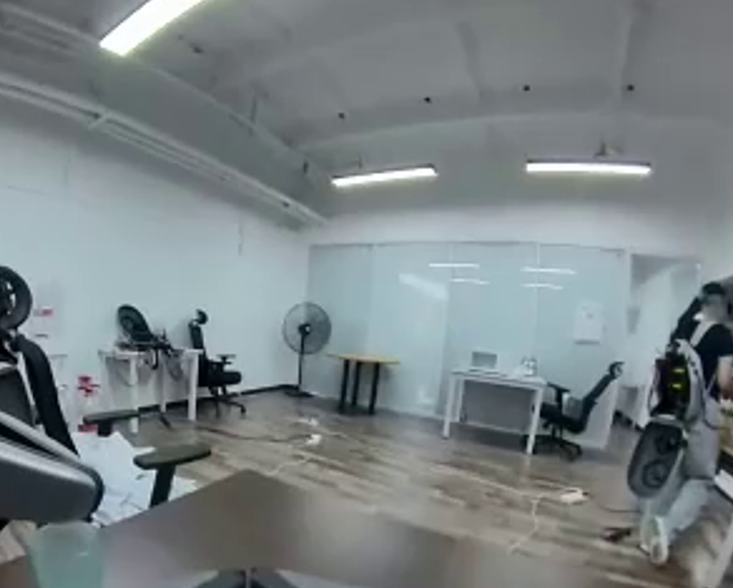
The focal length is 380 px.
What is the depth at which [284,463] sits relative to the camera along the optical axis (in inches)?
106.19

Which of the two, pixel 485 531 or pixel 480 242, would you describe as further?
pixel 480 242

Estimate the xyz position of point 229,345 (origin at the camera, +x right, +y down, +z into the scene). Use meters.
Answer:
(-1.742, 0.632, 4.636)

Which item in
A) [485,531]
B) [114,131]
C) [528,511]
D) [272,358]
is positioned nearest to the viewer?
[485,531]

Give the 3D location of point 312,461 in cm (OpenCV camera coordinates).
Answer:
(-38.9, 133.5, 283.6)

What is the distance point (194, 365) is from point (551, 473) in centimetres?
361.4

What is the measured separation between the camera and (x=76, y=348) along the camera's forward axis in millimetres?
2696

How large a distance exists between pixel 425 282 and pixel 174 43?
13.315 feet

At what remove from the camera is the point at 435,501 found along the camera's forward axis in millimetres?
2394

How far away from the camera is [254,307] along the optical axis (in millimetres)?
5125

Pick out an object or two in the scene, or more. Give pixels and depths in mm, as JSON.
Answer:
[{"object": "cup", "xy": [69, 561], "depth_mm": 218}]

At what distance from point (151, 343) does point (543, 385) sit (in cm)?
395.1

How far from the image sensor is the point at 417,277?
5.426m

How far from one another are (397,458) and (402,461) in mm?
71

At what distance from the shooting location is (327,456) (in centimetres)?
300.5

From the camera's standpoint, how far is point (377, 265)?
5.673 metres

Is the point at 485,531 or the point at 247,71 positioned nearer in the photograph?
the point at 485,531

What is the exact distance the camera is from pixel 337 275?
589.9 centimetres
